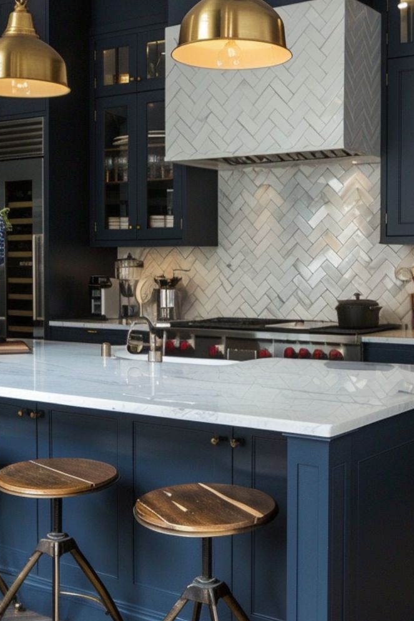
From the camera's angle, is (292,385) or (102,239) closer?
(292,385)

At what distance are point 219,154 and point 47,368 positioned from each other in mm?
2221

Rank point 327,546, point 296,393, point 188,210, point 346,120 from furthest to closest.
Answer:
1. point 188,210
2. point 346,120
3. point 296,393
4. point 327,546

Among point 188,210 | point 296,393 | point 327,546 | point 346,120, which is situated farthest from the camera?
point 188,210

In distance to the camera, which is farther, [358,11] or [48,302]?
[48,302]

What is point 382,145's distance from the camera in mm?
4930

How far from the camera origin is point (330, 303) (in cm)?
539

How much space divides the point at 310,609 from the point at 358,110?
10.1 ft

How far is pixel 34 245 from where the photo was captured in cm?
575

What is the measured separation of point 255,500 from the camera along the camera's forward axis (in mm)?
2440

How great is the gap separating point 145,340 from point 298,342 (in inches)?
37.0

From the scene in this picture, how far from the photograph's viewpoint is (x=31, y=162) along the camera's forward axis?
5.76 m

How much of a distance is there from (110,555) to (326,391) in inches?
37.9

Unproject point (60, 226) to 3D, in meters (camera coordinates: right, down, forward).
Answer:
(-0.94, -0.54, 5.77)

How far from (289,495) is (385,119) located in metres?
3.11

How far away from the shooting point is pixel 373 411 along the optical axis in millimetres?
2352

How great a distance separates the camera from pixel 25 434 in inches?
131

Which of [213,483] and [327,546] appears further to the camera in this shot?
[213,483]

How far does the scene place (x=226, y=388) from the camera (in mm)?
2759

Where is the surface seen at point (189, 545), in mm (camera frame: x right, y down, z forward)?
(-55, 735, 2855)

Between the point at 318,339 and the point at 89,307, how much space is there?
6.45 ft

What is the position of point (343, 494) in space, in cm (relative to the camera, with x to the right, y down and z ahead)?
(34, 46, 228)

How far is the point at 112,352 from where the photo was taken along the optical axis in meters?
3.73
